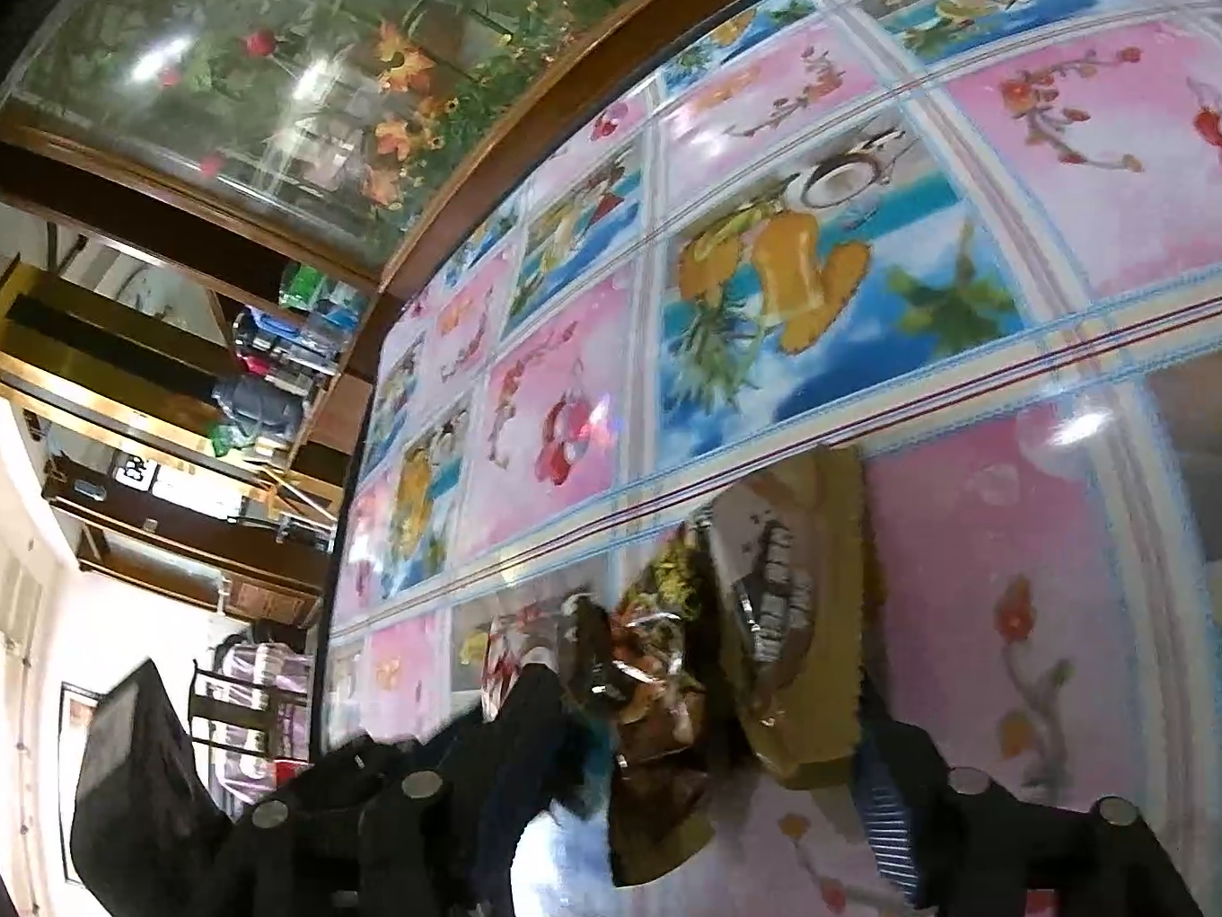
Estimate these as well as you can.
What does the brown snack packet at (786, 533) measure across (mm)? Reply in plain English.

For the brown snack packet at (786, 533), the width is 29 millimeters.

How much distance separates the camera from the brown snack packet at (786, 533) (mm)? Reply in plain English.

Relative to the camera, the brown snack packet at (786, 533) sits at a depth of 119 millimeters.

